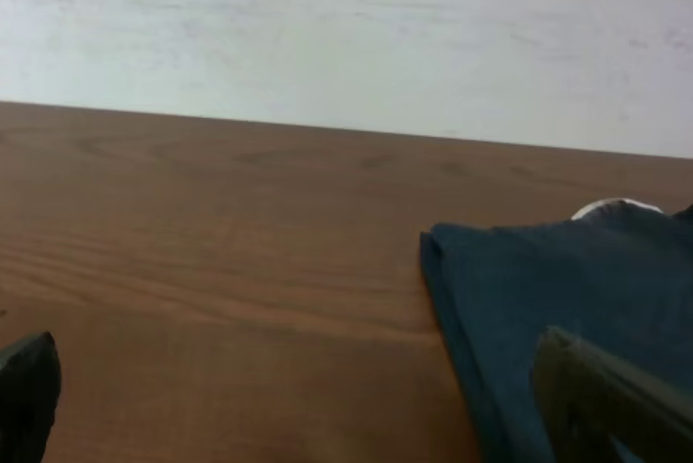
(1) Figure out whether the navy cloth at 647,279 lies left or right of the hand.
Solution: right
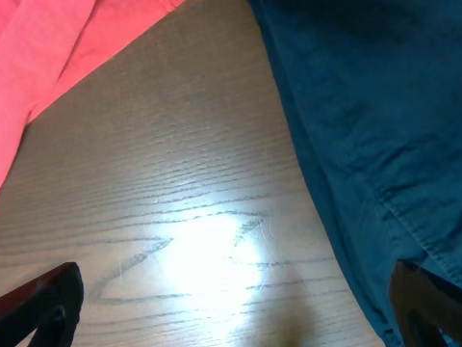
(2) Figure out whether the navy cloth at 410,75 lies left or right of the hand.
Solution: right
